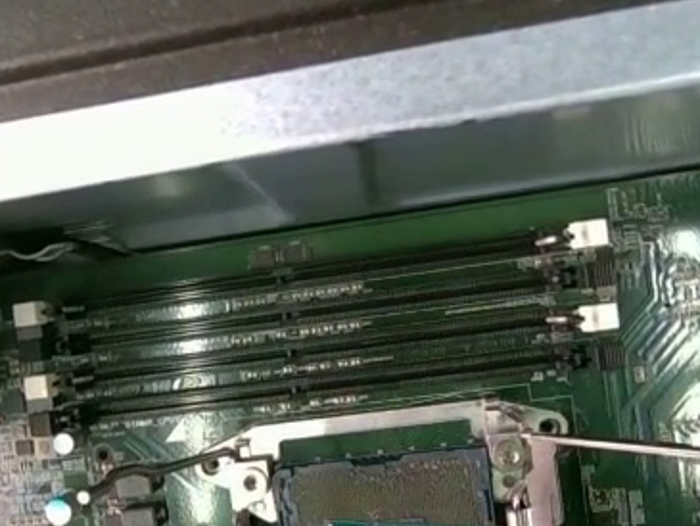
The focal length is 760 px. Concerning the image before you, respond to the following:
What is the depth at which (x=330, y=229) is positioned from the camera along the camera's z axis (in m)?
0.213

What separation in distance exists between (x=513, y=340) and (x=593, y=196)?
4.4 cm

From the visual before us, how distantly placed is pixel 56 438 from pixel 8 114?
0.536 ft

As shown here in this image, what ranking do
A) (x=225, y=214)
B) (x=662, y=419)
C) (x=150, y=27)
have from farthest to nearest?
(x=662, y=419), (x=225, y=214), (x=150, y=27)

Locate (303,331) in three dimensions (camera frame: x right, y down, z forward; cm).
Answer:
(-1.3, 1.9, 21.1)

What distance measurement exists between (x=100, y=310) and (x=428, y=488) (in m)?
0.105

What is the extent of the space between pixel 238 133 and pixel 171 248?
6.20 inches

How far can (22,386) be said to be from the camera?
0.707 feet

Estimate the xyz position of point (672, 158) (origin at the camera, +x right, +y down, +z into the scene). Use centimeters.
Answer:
(7.6, -2.5, 19.1)

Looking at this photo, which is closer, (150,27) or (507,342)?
(150,27)

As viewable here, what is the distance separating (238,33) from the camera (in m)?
0.064

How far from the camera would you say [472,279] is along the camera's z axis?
0.686 feet

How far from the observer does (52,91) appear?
0.065 metres

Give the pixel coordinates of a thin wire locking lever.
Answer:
(633, 448)

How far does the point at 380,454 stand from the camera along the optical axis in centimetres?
20.9

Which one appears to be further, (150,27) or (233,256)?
(233,256)

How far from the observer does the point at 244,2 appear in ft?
0.206

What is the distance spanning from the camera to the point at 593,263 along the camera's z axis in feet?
0.629
